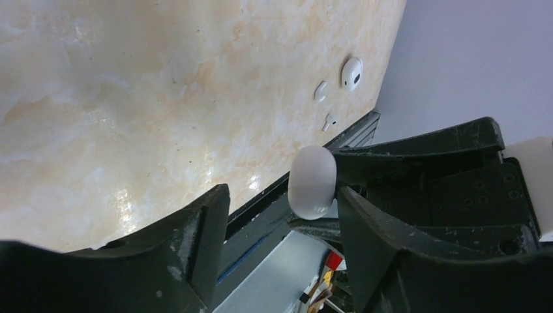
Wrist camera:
From the camera's viewpoint, the closer of the single white earbud @ x=352, y=74 and the case @ x=313, y=181 is the case.
From the camera's viewpoint, the closer of the spot at pixel x=262, y=72 and the spot at pixel x=347, y=155 is the spot at pixel x=347, y=155.
From the camera's viewpoint, the closer of the spot at pixel x=291, y=253 and the spot at pixel x=29, y=47 is the spot at pixel x=29, y=47.
From the camera's viewpoint, the closer of the spot at pixel x=384, y=265 and the spot at pixel x=246, y=32 is the spot at pixel x=384, y=265.
Seen from the camera, the spot at pixel x=158, y=151 lies at a depth of two hundred eighteen millimetres.
The vector from the single white earbud @ x=352, y=74 to the case @ x=313, y=181 has a length of three hundred fifty-one millimetres.
